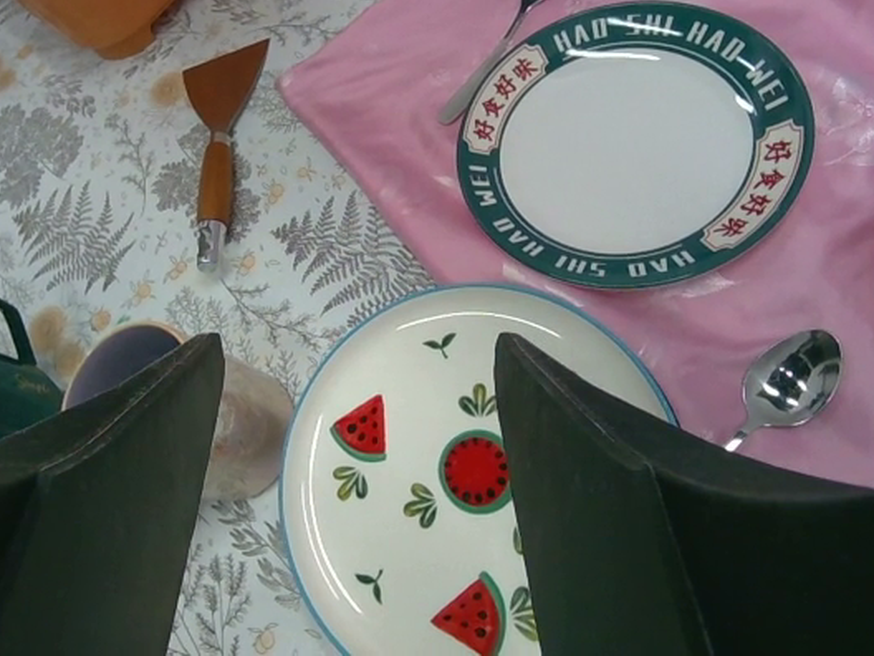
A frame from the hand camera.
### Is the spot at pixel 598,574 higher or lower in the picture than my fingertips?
In the picture, the spot at pixel 598,574 appears lower than the fingertips.

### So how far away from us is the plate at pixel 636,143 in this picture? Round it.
It's roughly 40 centimeters from the lens.

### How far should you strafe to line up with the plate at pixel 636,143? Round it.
About 17 centimeters to the right.

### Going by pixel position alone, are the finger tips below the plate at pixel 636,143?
Yes.

